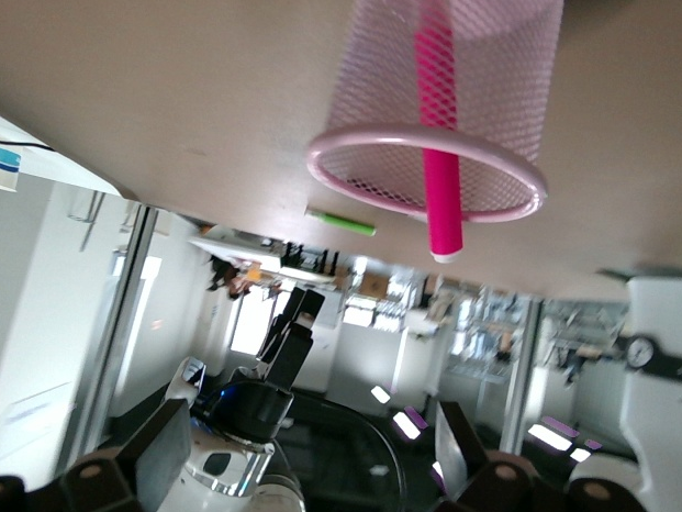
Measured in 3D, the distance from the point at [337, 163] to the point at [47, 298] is 254.5 cm.
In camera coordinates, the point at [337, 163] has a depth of 17.3 cm.
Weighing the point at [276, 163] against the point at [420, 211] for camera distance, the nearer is the point at [420, 211].
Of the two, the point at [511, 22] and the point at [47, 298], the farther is the point at [47, 298].
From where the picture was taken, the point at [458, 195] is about 16.8 cm away.
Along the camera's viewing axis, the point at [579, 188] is 37.4 cm out.
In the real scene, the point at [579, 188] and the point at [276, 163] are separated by 32.3 cm, point to point.
